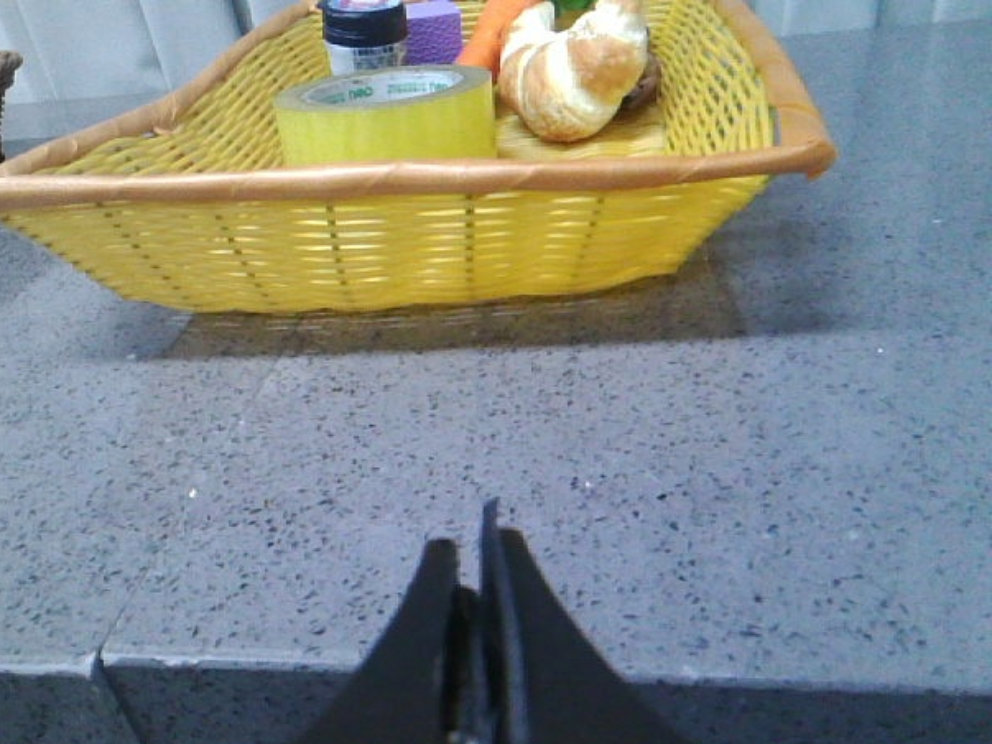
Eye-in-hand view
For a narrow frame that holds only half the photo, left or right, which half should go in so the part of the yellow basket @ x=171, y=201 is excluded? right
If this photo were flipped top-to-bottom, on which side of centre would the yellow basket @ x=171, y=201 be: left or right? left
